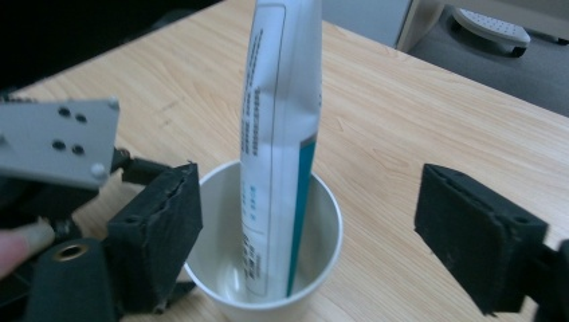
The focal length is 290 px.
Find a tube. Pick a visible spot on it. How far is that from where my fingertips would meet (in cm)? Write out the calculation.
Where the fingertips would meet: at (307, 177), depth ≈ 11.2 cm
Tube: at (281, 134), depth ≈ 13.0 cm
Forward = object depth - fingertip depth = 13.0 - 11.2 = 1.8 cm
Right of the fingertips ≈ -1.0 cm
Down from the fingertips ≈ -1.8 cm
Total distance = √(forward² + right² + down²) = √(1.8² + (-1.0)² + (-1.8)²) = 2.7 cm
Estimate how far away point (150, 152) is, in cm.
28.5
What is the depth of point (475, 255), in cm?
7.1
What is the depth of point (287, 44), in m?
0.113
